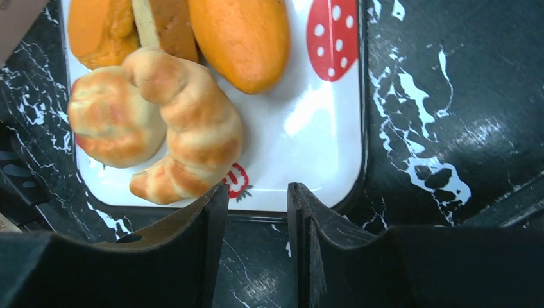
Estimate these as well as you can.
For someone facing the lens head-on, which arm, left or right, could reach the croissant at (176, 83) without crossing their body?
right
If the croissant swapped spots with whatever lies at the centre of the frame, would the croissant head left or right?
right
